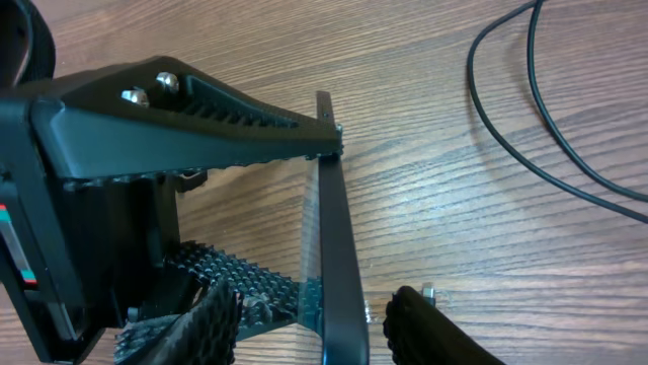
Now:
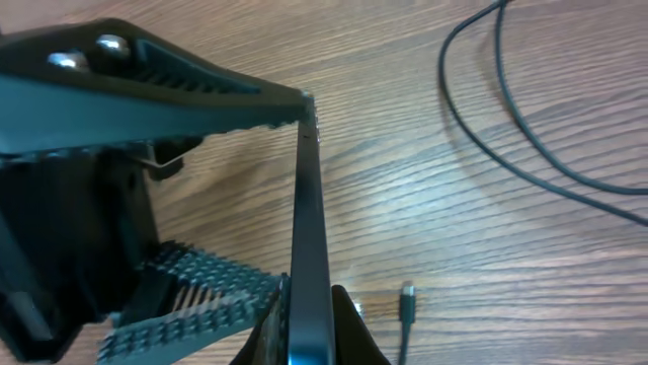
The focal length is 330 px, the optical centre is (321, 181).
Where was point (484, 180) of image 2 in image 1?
[510, 184]
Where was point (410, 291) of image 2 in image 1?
[430, 293]
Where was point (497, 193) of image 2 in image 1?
[524, 197]
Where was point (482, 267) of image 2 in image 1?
[505, 272]
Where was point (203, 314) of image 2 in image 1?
moved
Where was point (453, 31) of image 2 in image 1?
[482, 32]
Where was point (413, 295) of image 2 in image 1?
[433, 297]
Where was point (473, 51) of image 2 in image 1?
[503, 52]
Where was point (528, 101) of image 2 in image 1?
[558, 105]
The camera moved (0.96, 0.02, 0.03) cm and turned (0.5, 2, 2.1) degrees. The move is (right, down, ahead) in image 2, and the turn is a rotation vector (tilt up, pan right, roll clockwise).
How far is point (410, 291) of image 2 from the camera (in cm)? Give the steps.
Same point in image 1: (430, 293)
Lens distortion: small
Corrected for the turn = (430, 293) rotated by (-0.5, -2, -2.1) degrees = (422, 291)
Disparity in x = 422 - 410 = 12 px
Pixels from centre = 422 - 321 = 101 px
Depth = (focal length * move right - pixels from centre * move ahead) / disparity = (330 * 0.96 - 101 * 0.03) / 12 = (316.8 - 3.03) / 12 = 313.77 / 12 = 26.1 cm
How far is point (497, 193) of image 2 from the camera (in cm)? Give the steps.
Same point in image 1: (524, 197)
Lens distortion: small
Corrected for the turn = (524, 197) rotated by (-0.5, -2, -2.1) degrees = (509, 192)
Disparity in x = 509 - 497 = 12 px
Pixels from centre = 509 - 321 = 188 px
Depth = (focal length * move right - pixels from centre * move ahead) / disparity = (330 * 0.96 - 188 * 0.03) / 12 = (316.8 - 5.64) / 12 = 311.16 / 12 = 25.9 cm
